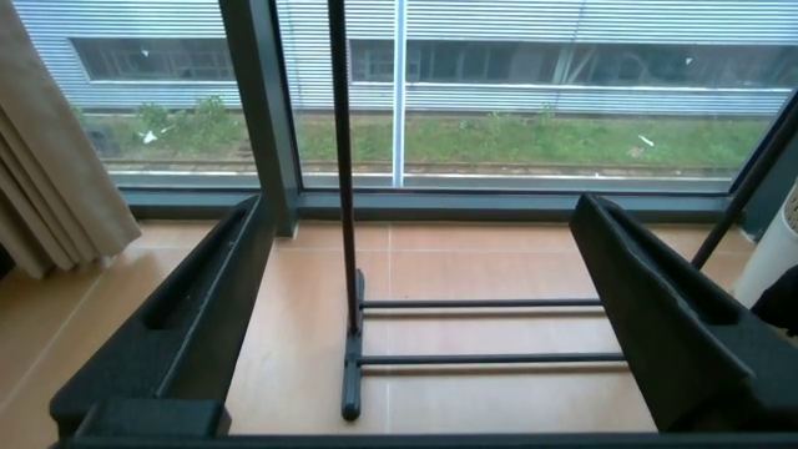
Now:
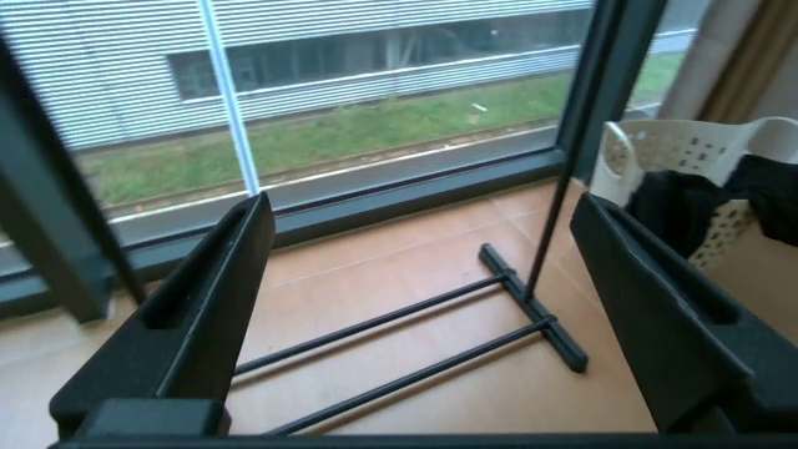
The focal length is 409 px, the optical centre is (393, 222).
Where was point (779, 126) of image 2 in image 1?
out of view
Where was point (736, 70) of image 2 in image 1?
out of view
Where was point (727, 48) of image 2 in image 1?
out of view
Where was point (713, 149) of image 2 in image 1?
out of view
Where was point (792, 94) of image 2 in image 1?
out of view
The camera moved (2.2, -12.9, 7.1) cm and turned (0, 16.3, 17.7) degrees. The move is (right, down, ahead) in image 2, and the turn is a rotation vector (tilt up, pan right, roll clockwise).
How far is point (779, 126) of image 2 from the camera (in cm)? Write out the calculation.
Same point in image 1: out of view, so can't triangulate
Depth ~ 123.0 cm
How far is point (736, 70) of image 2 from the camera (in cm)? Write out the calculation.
Same point in image 1: out of view, so can't triangulate
Depth ~ 109.2 cm
